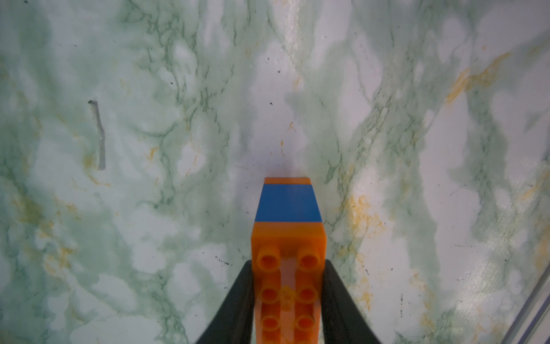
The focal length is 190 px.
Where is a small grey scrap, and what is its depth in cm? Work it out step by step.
Pixel: (102, 149)
Endpoints: (93, 100), (103, 169)
Span in pixels = sqrt((103 - 93)^2 + (169 - 100)^2) = 70 px
True span: about 4.0 cm
Distance from the camera = focal length * true span / span in pixels = 190 * 4.0 / 70 = 10.9 cm
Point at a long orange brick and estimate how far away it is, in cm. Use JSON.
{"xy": [287, 238], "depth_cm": 7.6}
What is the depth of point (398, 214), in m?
0.144
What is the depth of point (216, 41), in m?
0.106
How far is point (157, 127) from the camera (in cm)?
11.8
